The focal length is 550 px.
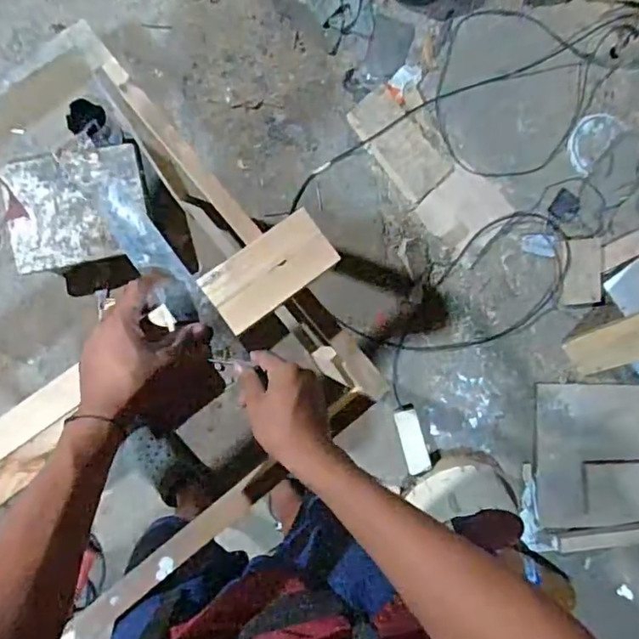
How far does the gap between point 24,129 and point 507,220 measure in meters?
1.286

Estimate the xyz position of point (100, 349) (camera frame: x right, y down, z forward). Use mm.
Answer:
(-198, 27, 495)

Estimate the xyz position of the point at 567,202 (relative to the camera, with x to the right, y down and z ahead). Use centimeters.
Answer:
(69.1, -32.6, 152.3)

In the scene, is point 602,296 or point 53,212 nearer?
point 53,212

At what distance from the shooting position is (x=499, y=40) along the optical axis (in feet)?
5.219

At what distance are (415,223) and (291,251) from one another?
3.090 ft

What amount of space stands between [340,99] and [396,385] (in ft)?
2.564

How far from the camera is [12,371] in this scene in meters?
1.332

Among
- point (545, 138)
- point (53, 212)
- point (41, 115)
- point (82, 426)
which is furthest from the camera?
point (545, 138)

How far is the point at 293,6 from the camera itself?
58.58 inches

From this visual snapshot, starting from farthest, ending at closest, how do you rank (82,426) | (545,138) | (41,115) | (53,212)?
(545,138) → (41,115) → (53,212) → (82,426)

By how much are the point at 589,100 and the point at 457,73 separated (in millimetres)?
405

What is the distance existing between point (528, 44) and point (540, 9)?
16.5 cm

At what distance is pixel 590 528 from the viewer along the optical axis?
1.438m

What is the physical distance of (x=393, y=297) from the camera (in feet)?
4.735

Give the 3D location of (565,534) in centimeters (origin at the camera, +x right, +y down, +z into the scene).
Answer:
(64.4, 56.4, 143.1)

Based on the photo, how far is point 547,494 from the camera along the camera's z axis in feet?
4.710

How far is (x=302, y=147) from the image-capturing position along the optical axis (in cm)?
144.7

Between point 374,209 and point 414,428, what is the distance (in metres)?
0.577

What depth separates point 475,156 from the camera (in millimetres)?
1510

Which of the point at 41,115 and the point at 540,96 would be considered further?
the point at 540,96

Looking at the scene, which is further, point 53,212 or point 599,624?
point 599,624

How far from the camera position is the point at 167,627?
0.536m
